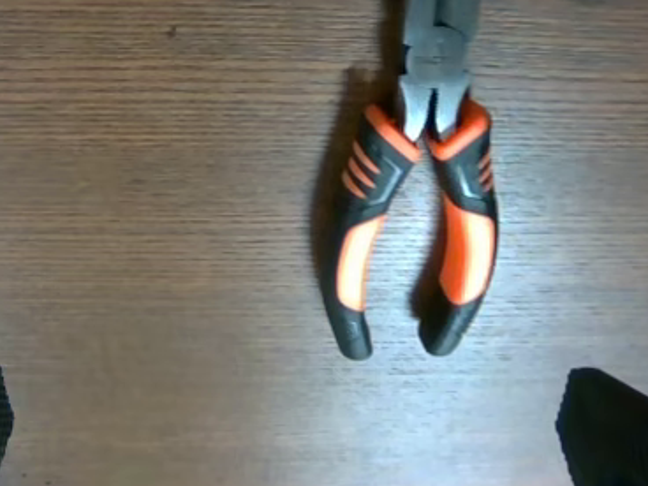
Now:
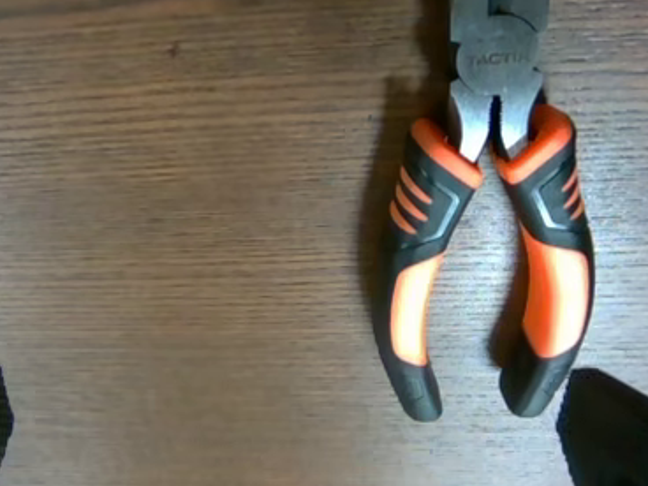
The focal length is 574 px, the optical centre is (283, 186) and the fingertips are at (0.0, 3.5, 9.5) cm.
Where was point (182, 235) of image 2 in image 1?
[160, 195]
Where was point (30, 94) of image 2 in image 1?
[33, 61]
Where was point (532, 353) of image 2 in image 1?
[447, 300]
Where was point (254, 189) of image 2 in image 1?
[227, 157]
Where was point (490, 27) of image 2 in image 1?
[434, 35]
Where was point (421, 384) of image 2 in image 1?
[358, 327]
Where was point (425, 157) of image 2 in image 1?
[375, 134]
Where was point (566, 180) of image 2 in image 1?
[482, 159]
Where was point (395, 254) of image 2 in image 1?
[345, 214]
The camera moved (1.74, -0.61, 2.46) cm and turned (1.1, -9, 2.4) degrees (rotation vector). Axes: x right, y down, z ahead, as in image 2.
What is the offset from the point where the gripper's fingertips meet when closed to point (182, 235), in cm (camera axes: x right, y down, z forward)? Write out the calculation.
In image 1: (160, 195)
Lens distortion: small
With the camera's turn undone = (160, 195) rotated by (-1.1, 9, -2.4) degrees = (253, 209)
Disparity in x = 253 − 182 = 71 px
Pixels from centre = 253 − 283 = -30 px
Depth = (focal length × move right − pixels from centre × move ahead) / disparity = (574 × 1.74 − (-30) × 2.46) / 71 = (998.76 − (-73.8)) / 71 = 1072.56 / 71 = 15.1 cm
Right of the camera = (x − centre x) × depth / focal length = (182 − 283) × 15.1 / 574 = -2.7 cm
Down from the camera = (y − centre y) × depth / focal length = (235 − 186) × 15.1 / 574 = 1.3 cm
Offset = (right, down, depth) − fingertips = (-2.7, 1.3, 15.1) − (0.0, 3.5, 9.5) = (-2.7, -2.2, 5.6) cm
Would the fingertips close on that exact spot? no
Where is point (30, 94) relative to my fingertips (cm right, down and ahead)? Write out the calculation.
In image 1: (33, 61)
Lens distortion: small
With the camera's turn undone = (33, 61) rotated by (-1.1, 9, -2.4) degrees = (130, 87)
Disparity in x = 130 − 30 = 100 px
Pixels from centre = 130 − 283 = -153 px
Depth = (focal length × move right − pixels from centre × move ahead) / disparity = (574 × 1.74 − (-153) × 2.46) / 100 = (998.76 − (-376.38)) / 100 = 1375.14 / 100 = 13.8 cm
Right of the camera = (x − centre x) × depth / focal length = (30 − 283) × 13.8 / 574 = -6.1 cm
Down from the camera = (y − centre y) × depth / focal length = (94 − 186) × 13.8 / 574 = -2.2 cm
Offset = (right, down, depth) − fingertips = (-6.1, -2.2, 13.8) − (0.0, 3.5, 9.5) = (-6.1, -5.7, 4.3) cm
Would the fingertips close on that exact spot? no
